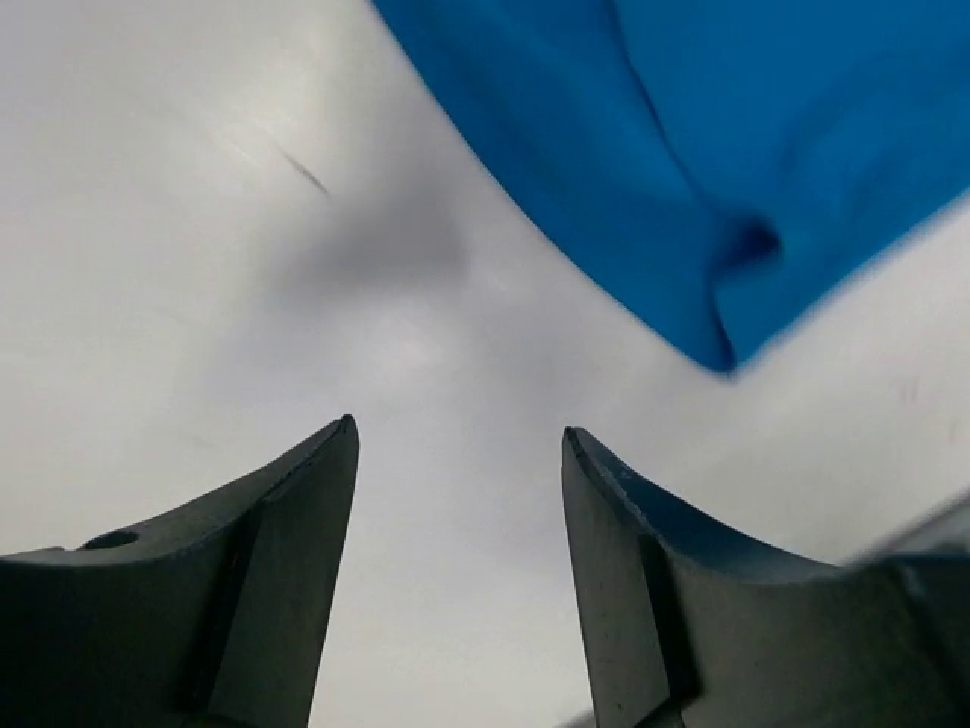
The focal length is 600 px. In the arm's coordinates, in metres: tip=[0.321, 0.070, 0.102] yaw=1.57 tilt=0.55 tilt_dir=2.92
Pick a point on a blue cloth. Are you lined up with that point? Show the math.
Blue cloth: at (719, 155)
Where the gripper would land: (439, 336)
Offset right in the picture ~ 0.105 m
Offset up in the picture ~ 0.069 m
Picture right, in the arm's axes = (cos(yaw), sin(yaw)) = (cos(1.57), sin(1.57)) = (0.001, 1.000)
Picture up, in the arm's axes = (-sin(yaw), cos(yaw)) = (-1.000, 0.001)
Move = offset right * picture right + offset up * picture up = 0.105 * (0.001, 1.000) + 0.069 * (-1.000, 0.001) = (-0.069, 0.105) m
Target = tip + move = (0.321, 0.070) + (-0.069, 0.105) = (0.252, 0.175) m
Distance to move = sqrt((-0.069)**2 + 0.105**2) = 0.126 m
Lined up (within 0.02 m)? 0.126 >= 0.02, so no
